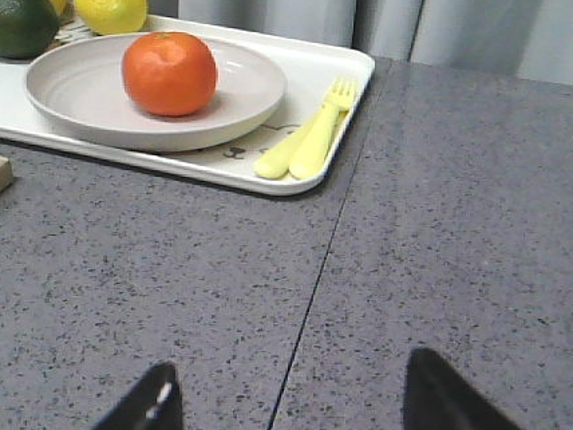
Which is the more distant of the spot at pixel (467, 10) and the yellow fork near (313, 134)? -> That would be the spot at pixel (467, 10).
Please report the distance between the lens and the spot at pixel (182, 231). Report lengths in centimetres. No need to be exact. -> Its depth is about 39 cm.
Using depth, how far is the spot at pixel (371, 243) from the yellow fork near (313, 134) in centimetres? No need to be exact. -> Somewhere around 12 cm.
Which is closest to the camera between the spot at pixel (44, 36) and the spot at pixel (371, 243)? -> The closer one is the spot at pixel (371, 243).
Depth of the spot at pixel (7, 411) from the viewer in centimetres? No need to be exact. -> 28 cm or so.
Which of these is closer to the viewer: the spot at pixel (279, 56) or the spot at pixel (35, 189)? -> The spot at pixel (35, 189) is closer to the camera.
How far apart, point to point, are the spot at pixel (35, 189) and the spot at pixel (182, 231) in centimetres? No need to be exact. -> approx 11 cm
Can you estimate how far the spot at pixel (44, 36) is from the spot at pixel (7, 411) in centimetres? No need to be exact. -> That's roughly 41 cm.
